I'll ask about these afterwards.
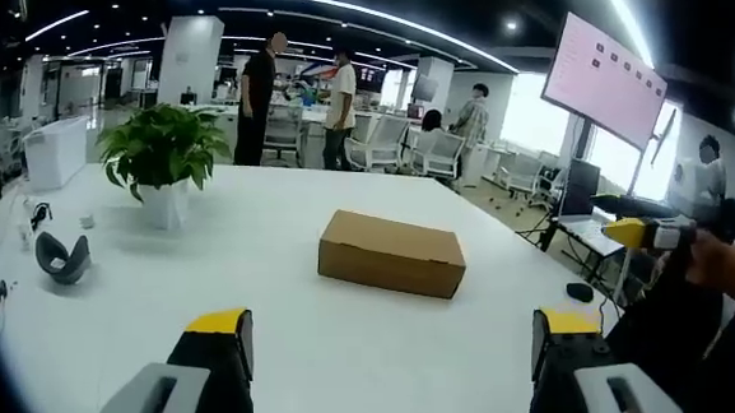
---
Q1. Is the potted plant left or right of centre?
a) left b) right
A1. a

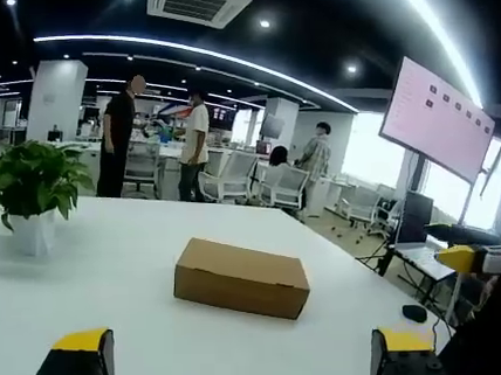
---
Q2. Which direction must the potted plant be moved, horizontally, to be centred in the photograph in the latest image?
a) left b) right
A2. b

